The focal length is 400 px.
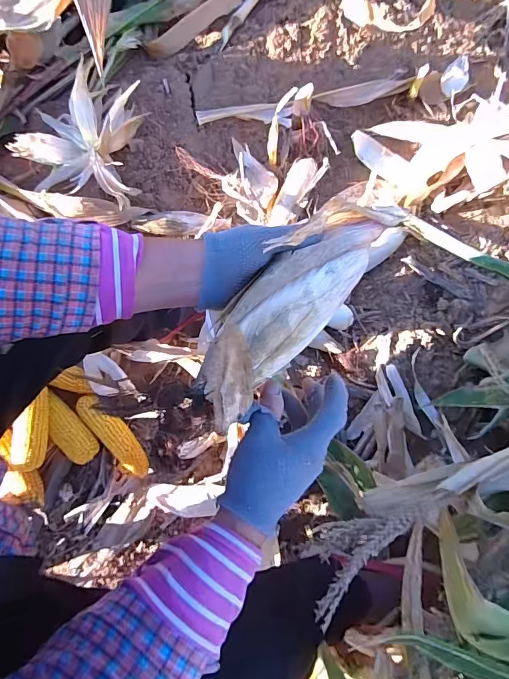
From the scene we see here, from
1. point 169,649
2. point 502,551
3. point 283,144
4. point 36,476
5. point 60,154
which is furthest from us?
point 283,144

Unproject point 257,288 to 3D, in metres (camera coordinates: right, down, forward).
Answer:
(0.002, -0.043, 0.326)

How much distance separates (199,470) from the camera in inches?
30.28

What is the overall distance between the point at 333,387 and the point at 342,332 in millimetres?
429

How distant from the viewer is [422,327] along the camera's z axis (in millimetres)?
798

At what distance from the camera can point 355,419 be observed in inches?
30.86

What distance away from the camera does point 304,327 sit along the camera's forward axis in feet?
1.061

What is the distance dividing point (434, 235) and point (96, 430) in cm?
74.7

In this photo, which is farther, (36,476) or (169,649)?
(36,476)

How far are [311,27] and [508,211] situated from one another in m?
0.628

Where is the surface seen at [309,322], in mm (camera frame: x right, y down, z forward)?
(43, -15, 325)

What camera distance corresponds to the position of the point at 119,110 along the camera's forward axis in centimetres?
74.9

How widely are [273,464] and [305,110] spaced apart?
746 millimetres

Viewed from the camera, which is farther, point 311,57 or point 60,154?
point 311,57

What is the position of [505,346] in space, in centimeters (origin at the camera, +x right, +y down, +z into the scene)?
(48.6, 0.7, 83.2)

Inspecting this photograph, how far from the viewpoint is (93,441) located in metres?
0.738

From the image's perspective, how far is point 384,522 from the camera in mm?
504

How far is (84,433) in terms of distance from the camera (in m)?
0.737

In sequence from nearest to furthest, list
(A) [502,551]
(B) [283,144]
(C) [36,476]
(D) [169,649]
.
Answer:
1. (D) [169,649]
2. (A) [502,551]
3. (C) [36,476]
4. (B) [283,144]

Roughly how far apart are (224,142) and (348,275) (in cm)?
68.5

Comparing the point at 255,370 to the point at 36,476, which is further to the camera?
the point at 36,476

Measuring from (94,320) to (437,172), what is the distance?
2.710 ft

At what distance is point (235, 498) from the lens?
35.2 cm
